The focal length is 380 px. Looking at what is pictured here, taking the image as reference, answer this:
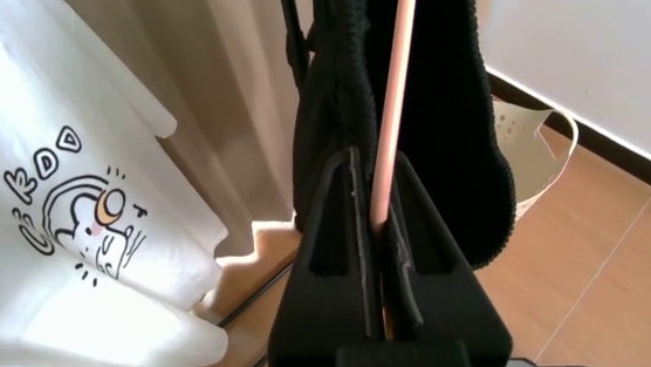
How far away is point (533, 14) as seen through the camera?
118.7 centimetres

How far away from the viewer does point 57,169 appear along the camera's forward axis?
0.45m

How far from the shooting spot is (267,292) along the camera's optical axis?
3.836 feet

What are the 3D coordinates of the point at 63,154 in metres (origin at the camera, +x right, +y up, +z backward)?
(-0.301, 0.034, -0.449)

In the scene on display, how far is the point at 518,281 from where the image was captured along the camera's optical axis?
108.8 cm

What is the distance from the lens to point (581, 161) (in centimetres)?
127.8

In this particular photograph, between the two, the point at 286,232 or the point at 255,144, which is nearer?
the point at 255,144

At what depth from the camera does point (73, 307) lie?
427 mm

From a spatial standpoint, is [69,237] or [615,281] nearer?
[69,237]

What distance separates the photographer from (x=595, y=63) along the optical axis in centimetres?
112.0

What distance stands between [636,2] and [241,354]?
142.0 cm

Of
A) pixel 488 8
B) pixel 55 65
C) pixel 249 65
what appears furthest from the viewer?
pixel 488 8

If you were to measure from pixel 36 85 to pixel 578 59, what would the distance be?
136.1cm

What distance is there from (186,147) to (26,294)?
45.7 centimetres

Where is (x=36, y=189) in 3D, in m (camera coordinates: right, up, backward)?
(-0.315, -0.006, -0.427)

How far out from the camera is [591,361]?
3.152 feet

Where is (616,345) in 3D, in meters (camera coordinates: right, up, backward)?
(0.761, -0.423, -0.967)

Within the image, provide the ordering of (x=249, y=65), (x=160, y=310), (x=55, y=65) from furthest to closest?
1. (x=249, y=65)
2. (x=160, y=310)
3. (x=55, y=65)

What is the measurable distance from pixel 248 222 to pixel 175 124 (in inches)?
23.84

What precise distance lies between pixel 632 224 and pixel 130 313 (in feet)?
4.44

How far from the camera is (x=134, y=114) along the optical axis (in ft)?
1.93

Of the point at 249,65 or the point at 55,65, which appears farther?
the point at 249,65

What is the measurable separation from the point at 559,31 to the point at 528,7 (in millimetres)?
124
